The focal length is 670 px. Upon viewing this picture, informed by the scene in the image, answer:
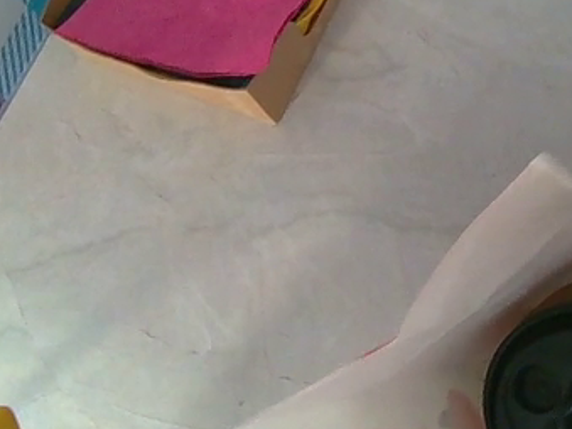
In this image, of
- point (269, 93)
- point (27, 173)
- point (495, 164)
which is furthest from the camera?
point (27, 173)

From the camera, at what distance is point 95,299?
0.515 meters

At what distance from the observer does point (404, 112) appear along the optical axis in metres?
0.471

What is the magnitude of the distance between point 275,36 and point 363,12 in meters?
0.094

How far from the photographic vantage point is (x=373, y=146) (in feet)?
1.549

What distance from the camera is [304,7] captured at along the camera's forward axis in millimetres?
473

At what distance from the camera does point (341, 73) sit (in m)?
0.498

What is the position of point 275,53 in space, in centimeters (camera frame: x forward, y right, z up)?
(45.8, -0.7, 11.2)

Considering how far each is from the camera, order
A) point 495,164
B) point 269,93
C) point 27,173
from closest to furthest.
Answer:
point 495,164
point 269,93
point 27,173

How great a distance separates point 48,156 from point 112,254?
115 mm

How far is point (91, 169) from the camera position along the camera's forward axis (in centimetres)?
55.2

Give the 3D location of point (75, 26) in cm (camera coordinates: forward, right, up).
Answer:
(53.3, -16.6, 14.9)

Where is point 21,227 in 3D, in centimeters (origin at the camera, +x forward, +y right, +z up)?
(56.0, -21.5, -1.0)

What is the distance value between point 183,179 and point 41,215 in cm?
12.8

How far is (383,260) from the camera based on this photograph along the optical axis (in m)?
0.446

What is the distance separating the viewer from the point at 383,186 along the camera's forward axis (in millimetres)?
460

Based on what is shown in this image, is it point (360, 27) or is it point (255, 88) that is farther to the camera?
point (360, 27)

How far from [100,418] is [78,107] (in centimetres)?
25.6

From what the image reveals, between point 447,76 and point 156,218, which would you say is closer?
point 447,76

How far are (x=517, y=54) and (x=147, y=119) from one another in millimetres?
293

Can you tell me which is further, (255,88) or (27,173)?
(27,173)

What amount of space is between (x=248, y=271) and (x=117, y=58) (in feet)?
0.614

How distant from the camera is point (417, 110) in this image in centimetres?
46.8
